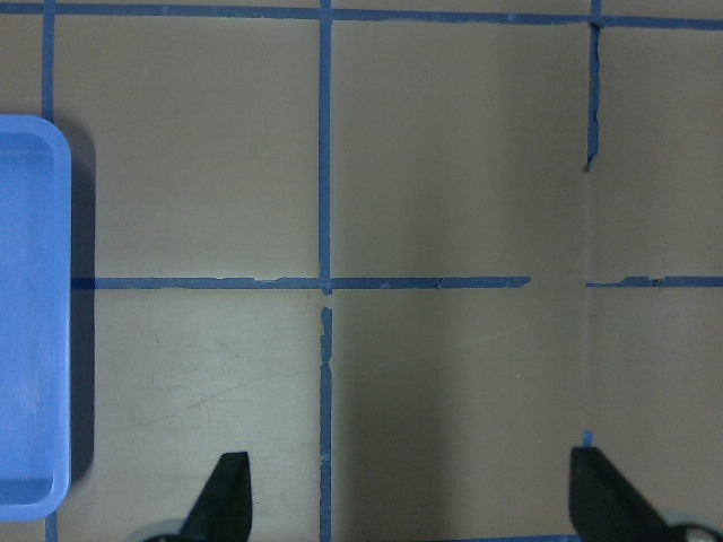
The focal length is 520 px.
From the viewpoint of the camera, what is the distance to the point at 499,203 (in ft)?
1.559

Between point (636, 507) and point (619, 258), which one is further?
point (619, 258)

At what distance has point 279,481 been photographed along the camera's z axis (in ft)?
1.541

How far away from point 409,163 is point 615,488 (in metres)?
0.381

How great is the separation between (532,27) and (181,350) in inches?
16.86

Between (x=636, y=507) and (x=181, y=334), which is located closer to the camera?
(x=636, y=507)

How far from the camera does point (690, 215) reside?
485 mm

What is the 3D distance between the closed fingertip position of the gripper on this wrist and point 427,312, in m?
0.317

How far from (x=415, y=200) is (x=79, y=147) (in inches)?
11.70

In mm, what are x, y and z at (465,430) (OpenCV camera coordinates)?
(92, 144, 477)

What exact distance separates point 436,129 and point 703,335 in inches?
12.37

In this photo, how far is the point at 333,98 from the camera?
46.6 centimetres

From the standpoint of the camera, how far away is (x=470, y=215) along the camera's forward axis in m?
0.474

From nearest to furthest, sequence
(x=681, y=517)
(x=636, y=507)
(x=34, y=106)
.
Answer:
(x=636, y=507)
(x=34, y=106)
(x=681, y=517)

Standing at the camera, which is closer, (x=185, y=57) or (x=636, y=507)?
(x=636, y=507)

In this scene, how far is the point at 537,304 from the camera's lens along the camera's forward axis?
479 mm

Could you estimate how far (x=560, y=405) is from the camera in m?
0.482

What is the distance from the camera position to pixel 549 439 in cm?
48.2

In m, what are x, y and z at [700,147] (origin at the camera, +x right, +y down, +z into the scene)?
(0.312, -0.117, 0.484)

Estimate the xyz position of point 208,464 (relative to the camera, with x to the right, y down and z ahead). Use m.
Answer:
(-0.139, 0.171, 0.466)

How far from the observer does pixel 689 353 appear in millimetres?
487

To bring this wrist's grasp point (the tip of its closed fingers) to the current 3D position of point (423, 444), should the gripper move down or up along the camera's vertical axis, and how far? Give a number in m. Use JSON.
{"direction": "down", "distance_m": 0.098}

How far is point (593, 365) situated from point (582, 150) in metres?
0.197

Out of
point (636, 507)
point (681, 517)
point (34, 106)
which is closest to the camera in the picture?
point (636, 507)

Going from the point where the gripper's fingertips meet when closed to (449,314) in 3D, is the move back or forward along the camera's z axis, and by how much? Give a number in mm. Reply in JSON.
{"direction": "forward", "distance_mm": 314}

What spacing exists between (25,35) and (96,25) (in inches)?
2.43

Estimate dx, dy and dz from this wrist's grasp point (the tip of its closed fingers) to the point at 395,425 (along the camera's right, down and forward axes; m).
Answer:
(0.016, 0.080, 0.314)
